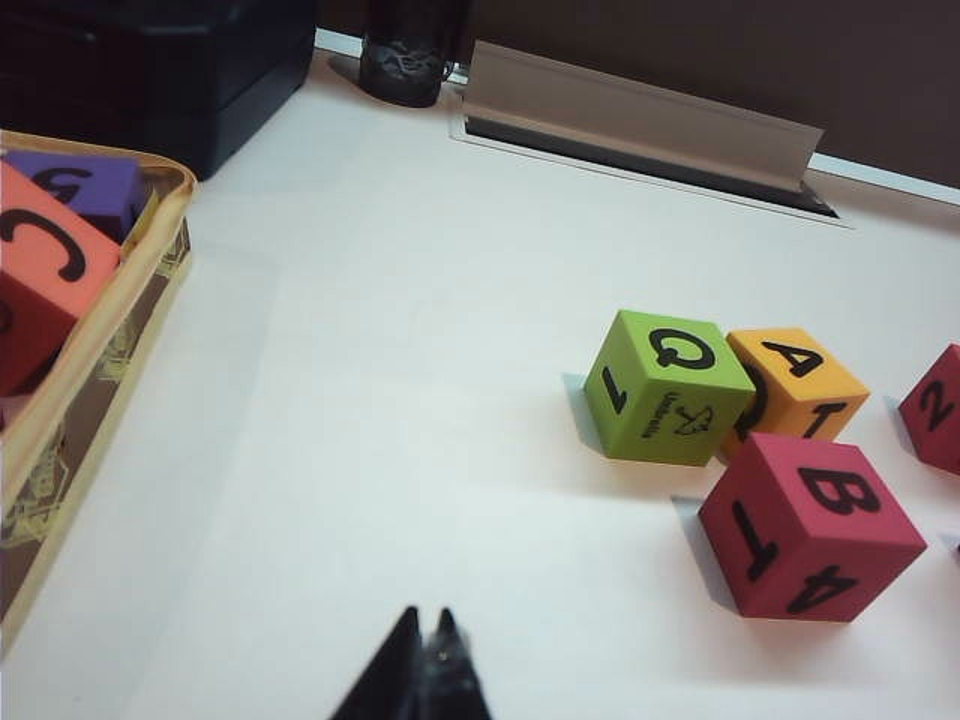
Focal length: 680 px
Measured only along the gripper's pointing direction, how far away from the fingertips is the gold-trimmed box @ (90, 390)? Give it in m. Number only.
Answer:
0.133
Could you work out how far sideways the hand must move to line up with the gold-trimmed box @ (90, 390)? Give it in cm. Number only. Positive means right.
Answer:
-12.9
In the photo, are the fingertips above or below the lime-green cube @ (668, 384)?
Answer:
Below
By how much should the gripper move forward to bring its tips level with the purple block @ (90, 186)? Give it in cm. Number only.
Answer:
21.7
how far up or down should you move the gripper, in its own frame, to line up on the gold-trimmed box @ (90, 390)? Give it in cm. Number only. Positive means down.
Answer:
4.2
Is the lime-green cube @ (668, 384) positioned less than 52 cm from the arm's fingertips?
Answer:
Yes
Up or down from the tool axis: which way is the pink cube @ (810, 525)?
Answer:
down
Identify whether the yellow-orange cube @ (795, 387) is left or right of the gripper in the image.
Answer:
right
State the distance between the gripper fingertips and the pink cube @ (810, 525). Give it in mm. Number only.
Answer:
185
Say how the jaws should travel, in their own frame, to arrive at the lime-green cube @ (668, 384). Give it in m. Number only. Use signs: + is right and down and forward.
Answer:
0.081, 0.068, 0.182
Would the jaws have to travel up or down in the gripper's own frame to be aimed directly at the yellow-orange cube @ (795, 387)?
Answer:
down
